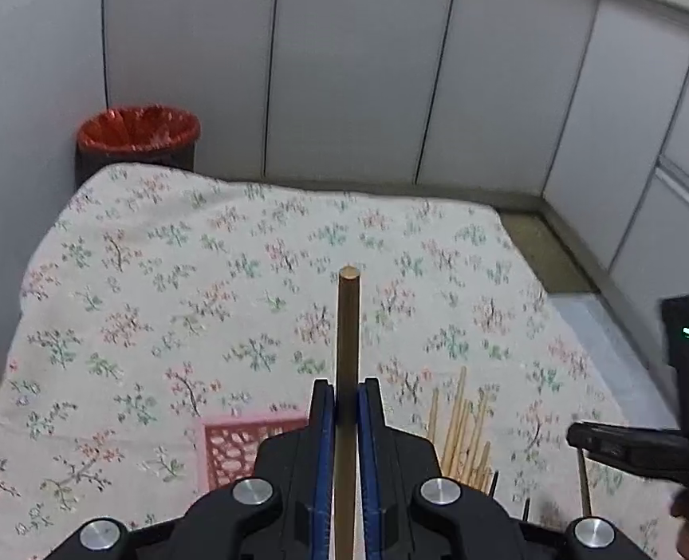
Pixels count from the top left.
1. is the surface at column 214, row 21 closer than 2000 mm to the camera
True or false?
True.
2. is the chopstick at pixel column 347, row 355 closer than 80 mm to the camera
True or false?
False.
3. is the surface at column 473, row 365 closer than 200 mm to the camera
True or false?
False.
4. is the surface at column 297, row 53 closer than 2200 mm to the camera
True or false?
True.
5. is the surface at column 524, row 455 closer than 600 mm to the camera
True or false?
True.
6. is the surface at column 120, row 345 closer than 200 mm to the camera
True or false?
False.
